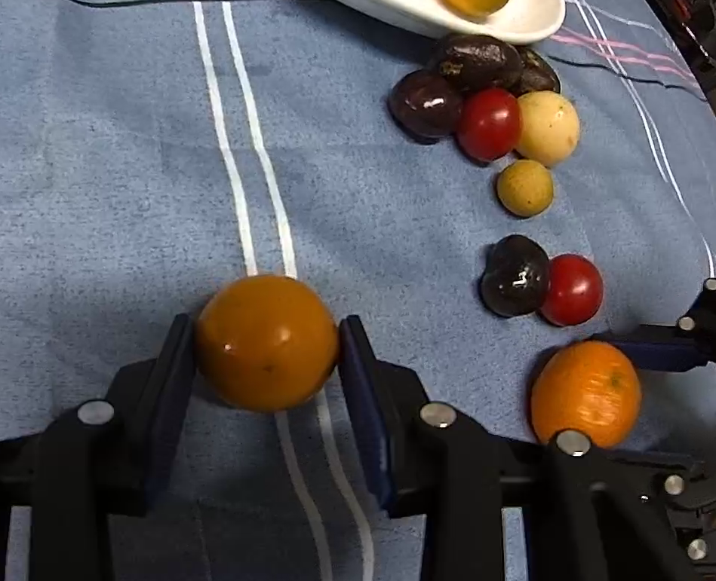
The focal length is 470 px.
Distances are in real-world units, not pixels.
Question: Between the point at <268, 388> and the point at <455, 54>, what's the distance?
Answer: 15.4cm

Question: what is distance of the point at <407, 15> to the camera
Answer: 17.3cm

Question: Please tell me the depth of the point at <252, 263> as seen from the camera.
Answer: 14.7cm

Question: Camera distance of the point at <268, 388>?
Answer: 10.8cm

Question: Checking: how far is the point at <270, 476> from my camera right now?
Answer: 13.2cm

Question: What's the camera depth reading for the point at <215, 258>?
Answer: 14.2cm

